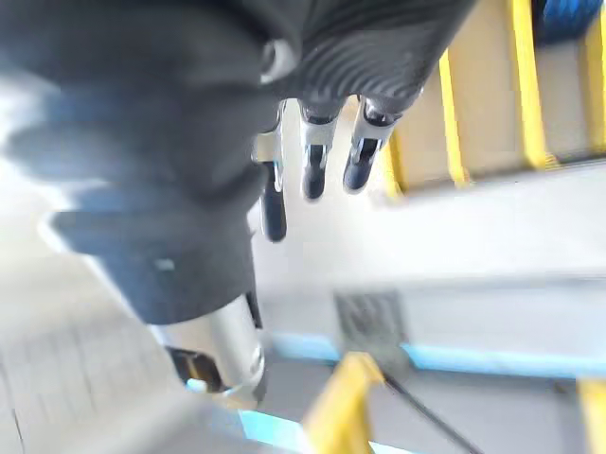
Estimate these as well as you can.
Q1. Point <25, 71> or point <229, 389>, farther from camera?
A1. Point <229, 389>

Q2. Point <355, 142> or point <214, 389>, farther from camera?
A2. Point <355, 142>

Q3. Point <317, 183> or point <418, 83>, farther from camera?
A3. Point <317, 183>

